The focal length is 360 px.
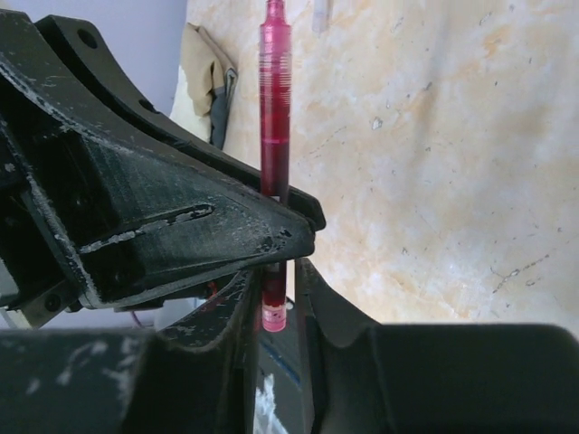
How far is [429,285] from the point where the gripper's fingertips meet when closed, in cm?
10.9

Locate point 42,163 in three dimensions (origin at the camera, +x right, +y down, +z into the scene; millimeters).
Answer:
(-78, -18, 110)

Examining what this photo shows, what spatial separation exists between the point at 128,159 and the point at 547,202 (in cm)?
17.6

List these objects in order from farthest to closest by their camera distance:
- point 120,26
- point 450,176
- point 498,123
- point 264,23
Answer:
point 120,26, point 450,176, point 498,123, point 264,23

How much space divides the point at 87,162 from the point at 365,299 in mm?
200

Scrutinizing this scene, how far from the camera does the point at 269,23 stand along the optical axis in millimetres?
97

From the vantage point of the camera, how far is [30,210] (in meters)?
0.11

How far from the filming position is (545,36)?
16.1cm

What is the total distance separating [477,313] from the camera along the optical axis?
18.6cm

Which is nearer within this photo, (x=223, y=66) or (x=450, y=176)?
(x=450, y=176)

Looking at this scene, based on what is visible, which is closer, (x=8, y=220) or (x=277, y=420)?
(x=8, y=220)

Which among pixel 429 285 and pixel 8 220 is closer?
pixel 8 220

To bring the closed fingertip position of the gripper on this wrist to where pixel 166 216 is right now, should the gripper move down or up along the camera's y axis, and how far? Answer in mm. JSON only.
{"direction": "up", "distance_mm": 21}

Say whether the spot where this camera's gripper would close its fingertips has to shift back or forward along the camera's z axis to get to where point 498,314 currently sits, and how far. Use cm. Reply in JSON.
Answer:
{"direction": "forward", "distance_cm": 2.8}

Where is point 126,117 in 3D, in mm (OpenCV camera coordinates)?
(-57, -36, 123)

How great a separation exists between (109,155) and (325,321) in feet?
0.28

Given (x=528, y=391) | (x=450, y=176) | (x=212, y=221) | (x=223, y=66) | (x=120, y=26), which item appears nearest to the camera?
(x=528, y=391)

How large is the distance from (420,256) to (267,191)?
0.14 m

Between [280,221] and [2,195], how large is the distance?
0.299 feet

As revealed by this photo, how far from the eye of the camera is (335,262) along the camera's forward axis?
0.28 metres

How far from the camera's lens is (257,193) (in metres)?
0.12

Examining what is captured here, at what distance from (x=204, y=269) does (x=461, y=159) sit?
15.2cm

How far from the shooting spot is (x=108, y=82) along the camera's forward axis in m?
0.12

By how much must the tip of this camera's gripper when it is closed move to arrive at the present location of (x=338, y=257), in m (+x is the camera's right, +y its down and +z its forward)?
(0.043, 0.009, 0.131)

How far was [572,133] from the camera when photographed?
152 millimetres

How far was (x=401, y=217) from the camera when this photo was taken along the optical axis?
22.9 cm

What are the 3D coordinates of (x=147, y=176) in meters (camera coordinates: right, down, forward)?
(-0.046, -0.014, 0.115)
